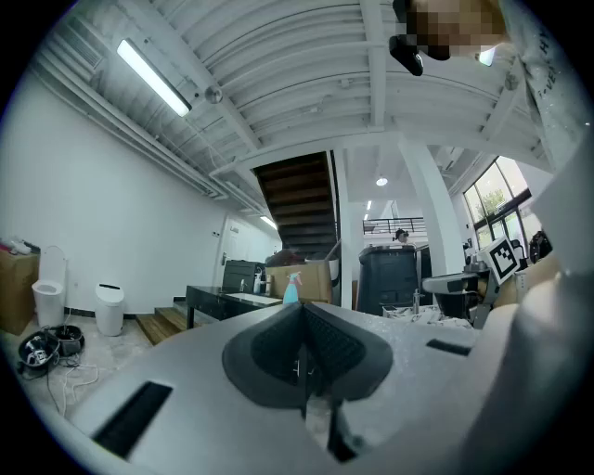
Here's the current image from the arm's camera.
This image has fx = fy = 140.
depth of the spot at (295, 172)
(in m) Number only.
2.237
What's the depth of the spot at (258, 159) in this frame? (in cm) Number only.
191.9
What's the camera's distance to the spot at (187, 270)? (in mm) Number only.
2181
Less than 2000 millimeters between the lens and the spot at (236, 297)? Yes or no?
yes
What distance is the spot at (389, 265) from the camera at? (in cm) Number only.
119.3
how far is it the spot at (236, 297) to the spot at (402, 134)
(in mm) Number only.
2374
